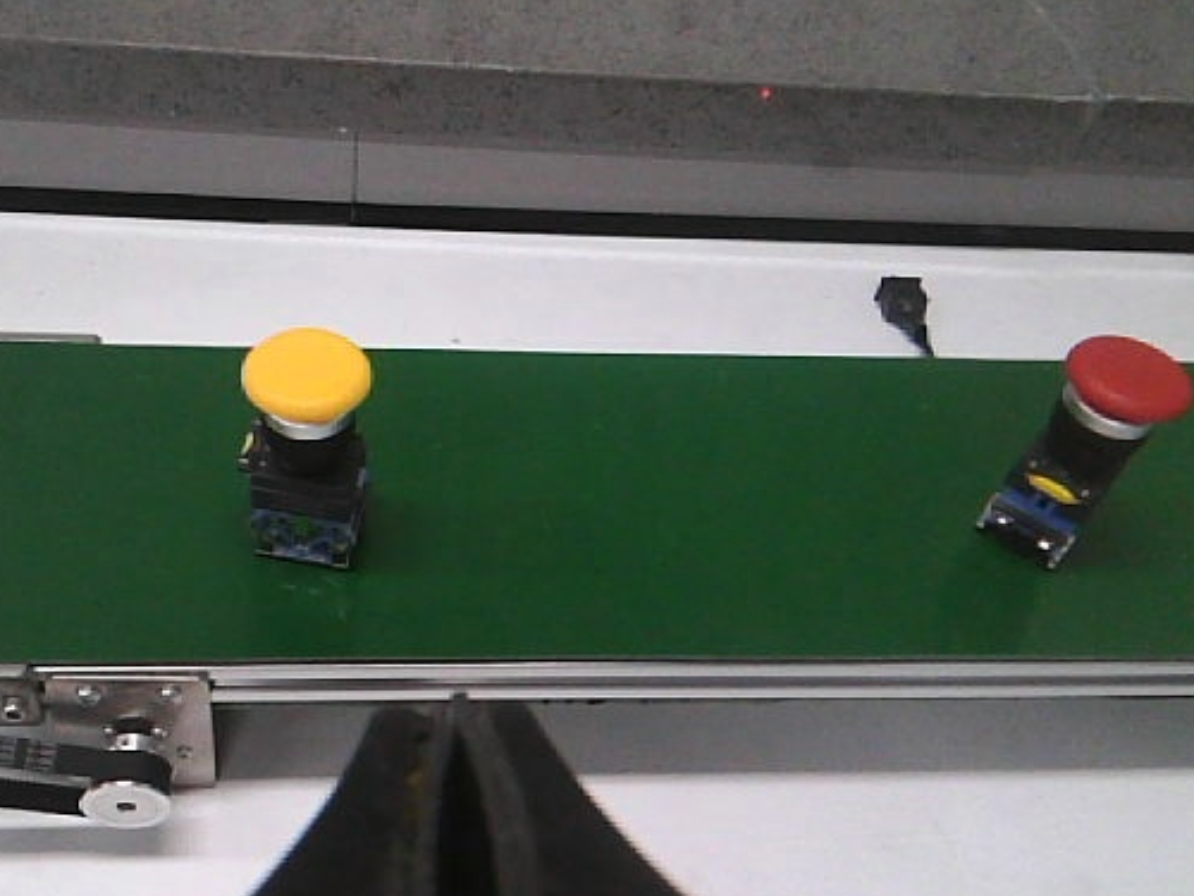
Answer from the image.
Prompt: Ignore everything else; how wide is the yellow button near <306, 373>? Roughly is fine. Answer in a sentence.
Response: Measured across, the yellow button near <306, 373> comes to 0.04m.

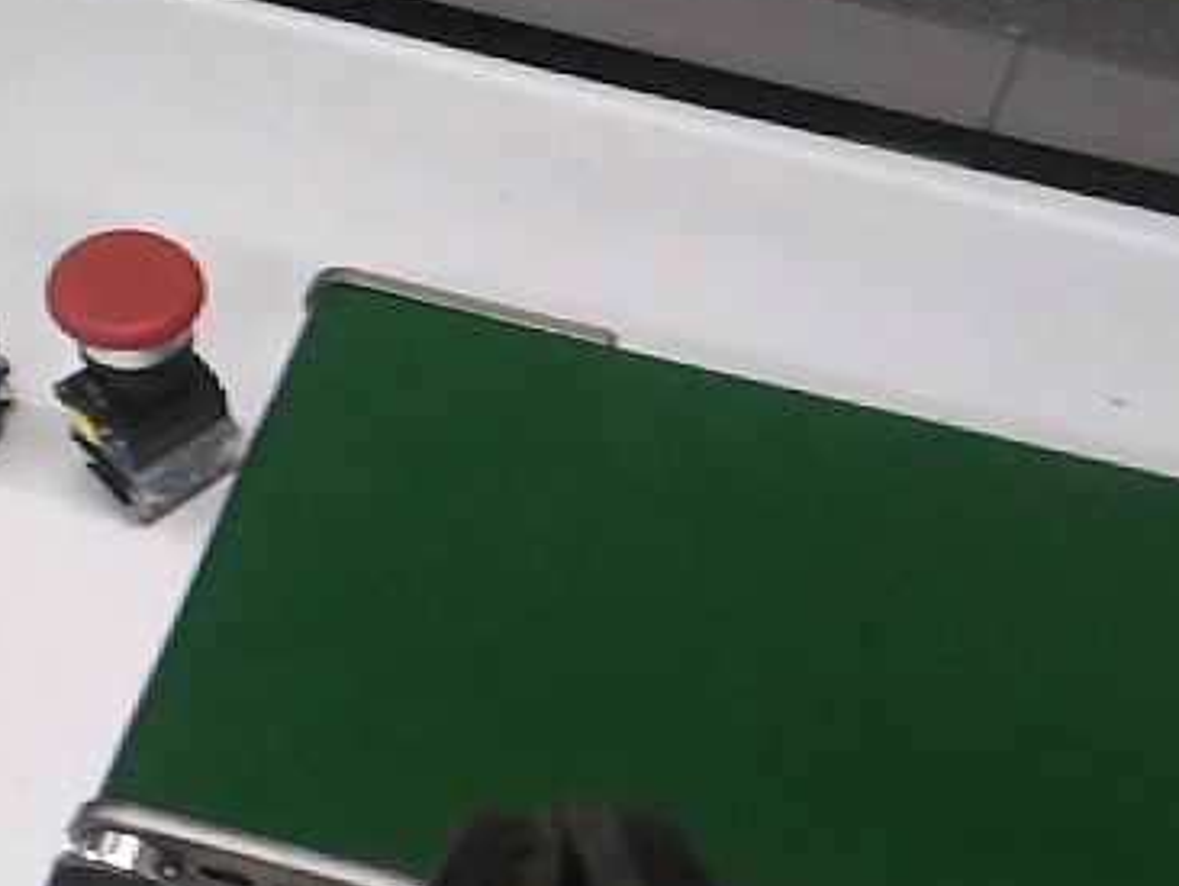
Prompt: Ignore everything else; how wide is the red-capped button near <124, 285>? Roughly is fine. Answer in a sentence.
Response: Measured across, the red-capped button near <124, 285> comes to 0.04m.

